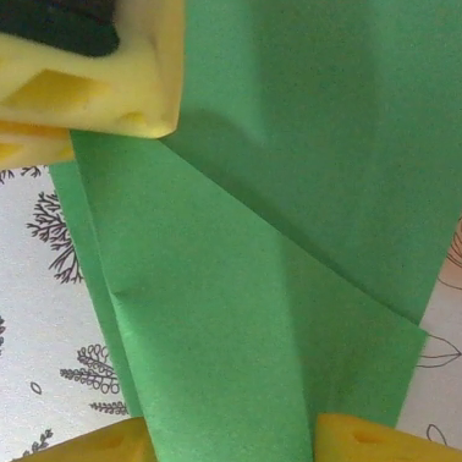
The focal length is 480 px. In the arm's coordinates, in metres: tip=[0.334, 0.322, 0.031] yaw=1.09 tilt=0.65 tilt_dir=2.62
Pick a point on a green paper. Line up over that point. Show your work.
Green paper: pixel (245, 340)
Going straight down, the gripper lands at: (239, 439)
Gap right in the image ≈ 0.001 m
Gap up in the image ≈ 0.019 m
Image right, in the arm's axes = (cos(yaw), sin(yaw)) = (cos(1.09), sin(1.09)) = (0.462, 0.887)
Image up, in the arm's axes = (-sin(yaw), cos(yaw)) = (-0.887, 0.462)
Move = gap right × image right + gap up × image up = 0.001 × (0.462, 0.887) + 0.019 × (-0.887, 0.462) = (-0.016, 0.010) m
Target = tip + move = (0.334, 0.322) + (-0.016, 0.010) = (0.318, 0.332) m
Distance to move = √((-0.016)² + 0.010²) = 0.019 m
Lined up before the move (within 0.02 m)? 0.019 < 0.02, so yes
